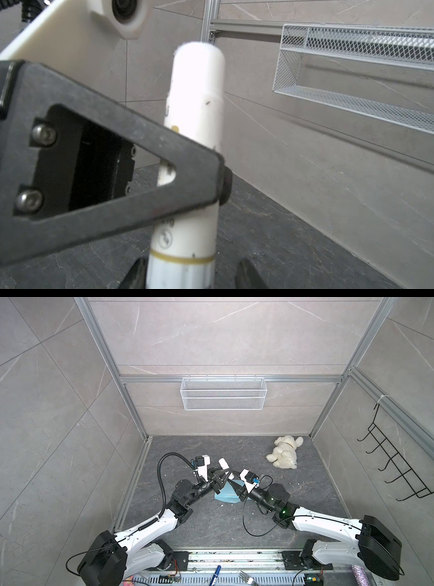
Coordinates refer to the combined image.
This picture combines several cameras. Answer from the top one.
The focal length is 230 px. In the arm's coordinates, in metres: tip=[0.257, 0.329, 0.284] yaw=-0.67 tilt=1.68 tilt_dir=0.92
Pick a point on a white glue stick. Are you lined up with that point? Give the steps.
White glue stick: at (196, 103)
Where the gripper would land if lowered straight down: (190, 267)
Gap right in the image ≈ -0.007 m (as if seen from straight overhead; perspective puts the point's pixel right of the landing spot)
Gap up in the image ≈ 0.016 m
Image right, in the arm's axes = (cos(yaw), sin(yaw)) = (cos(-0.67), sin(-0.67)) = (0.784, -0.621)
Image up, in the arm's axes = (-sin(yaw), cos(yaw)) = (0.621, 0.784)
Move = gap right · image right + gap up · image up = -0.007 · (0.784, -0.621) + 0.016 · (0.621, 0.784) = (0.004, 0.017) m
New position = tip + move = (0.257, 0.329) + (0.004, 0.017) = (0.261, 0.346) m
Distance to move = √(0.004² + 0.017²) = 0.017 m
Lined up (within 0.02 m)? 0.017 < 0.02, so yes
